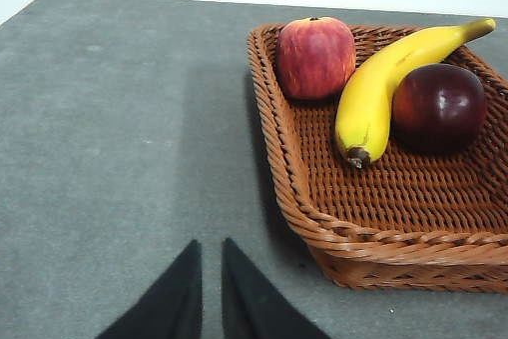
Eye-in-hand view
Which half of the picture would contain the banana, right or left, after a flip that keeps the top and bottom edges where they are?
Left.
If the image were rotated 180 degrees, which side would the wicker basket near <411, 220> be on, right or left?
Left.
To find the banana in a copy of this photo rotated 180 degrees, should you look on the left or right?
Left.
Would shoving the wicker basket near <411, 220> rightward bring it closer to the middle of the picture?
No.
